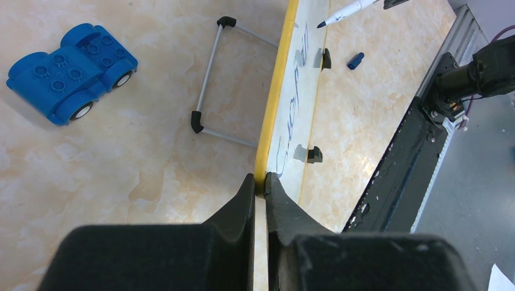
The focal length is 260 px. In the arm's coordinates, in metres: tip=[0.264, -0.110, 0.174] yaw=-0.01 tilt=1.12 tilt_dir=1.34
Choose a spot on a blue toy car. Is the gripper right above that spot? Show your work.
Blue toy car: at (61, 80)
Spot straight below the gripper: (199, 189)
Offset right in the picture ≈ -0.130 m
Offset up in the picture ≈ 0.086 m
Picture right, in the arm's axes = (cos(yaw), sin(yaw)) = (cos(-0.01), sin(-0.01)) = (1.000, -0.010)
Picture up, in the arm's axes = (-sin(yaw), cos(yaw)) = (0.010, 1.000)
Move = offset right × picture right + offset up × picture up = -0.130 × (1.000, -0.010) + 0.086 × (0.010, 1.000) = (-0.129, 0.087) m
New position = tip + move = (0.264, -0.110) + (-0.129, 0.087) = (0.135, -0.023) m
Distance to move = √((-0.129)² + 0.087²) = 0.156 m
Lined up (within 0.02 m)? 0.156 ≥ 0.02, so no
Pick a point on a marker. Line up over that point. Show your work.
Marker: at (344, 11)
Spot straight below the gripper: (199, 189)
Offset right in the picture ≈ 0.069 m
Offset up in the picture ≈ 0.133 m
Picture right, in the arm's axes = (cos(yaw), sin(yaw)) = (cos(-0.01), sin(-0.01)) = (1.000, -0.010)
Picture up, in the arm's axes = (-sin(yaw), cos(yaw)) = (0.010, 1.000)
Move = offset right × picture right + offset up × picture up = 0.069 × (1.000, -0.010) + 0.133 × (0.010, 1.000) = (0.070, 0.132) m
New position = tip + move = (0.264, -0.110) + (0.070, 0.132) = (0.334, 0.022) m
Distance to move = √(0.070² + 0.132²) = 0.149 m
Already lined up (within 0.02 m)? 0.149 ≥ 0.02, so no
